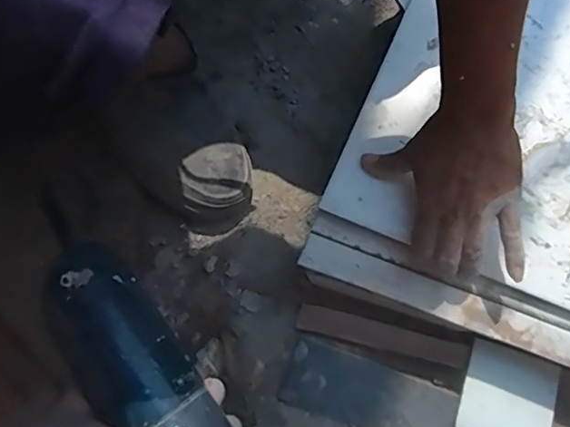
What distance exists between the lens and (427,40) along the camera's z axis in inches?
19.95

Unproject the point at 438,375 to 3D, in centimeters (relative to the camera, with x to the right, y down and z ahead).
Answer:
(15.5, 15.9, 53.1)

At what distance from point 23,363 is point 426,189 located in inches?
11.72

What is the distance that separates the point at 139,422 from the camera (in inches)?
13.37

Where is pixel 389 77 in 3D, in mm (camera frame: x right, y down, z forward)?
(104, -134, 505)

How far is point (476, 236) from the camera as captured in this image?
16.32 inches

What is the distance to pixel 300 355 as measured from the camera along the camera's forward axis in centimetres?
54.6

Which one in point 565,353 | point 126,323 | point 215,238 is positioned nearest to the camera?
point 126,323

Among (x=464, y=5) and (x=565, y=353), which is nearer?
(x=464, y=5)

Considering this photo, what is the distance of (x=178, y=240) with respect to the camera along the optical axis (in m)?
0.59

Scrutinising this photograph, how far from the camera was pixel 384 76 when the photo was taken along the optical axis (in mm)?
505

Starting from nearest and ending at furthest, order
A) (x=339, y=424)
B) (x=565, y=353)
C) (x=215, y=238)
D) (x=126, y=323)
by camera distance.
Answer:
(x=126, y=323)
(x=565, y=353)
(x=339, y=424)
(x=215, y=238)

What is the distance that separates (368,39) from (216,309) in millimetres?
361

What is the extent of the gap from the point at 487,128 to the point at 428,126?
52mm

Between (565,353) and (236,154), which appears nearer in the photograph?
(565,353)

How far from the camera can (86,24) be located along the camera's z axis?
17.6 cm

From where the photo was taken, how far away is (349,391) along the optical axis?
535 millimetres

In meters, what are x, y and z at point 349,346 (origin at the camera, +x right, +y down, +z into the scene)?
(0.069, 0.131, 0.548)

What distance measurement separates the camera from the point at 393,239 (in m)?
0.48

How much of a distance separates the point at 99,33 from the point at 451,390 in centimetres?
47.2

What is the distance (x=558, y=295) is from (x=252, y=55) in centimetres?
43.0

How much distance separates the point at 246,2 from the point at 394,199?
33.9 cm

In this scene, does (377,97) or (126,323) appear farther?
(377,97)
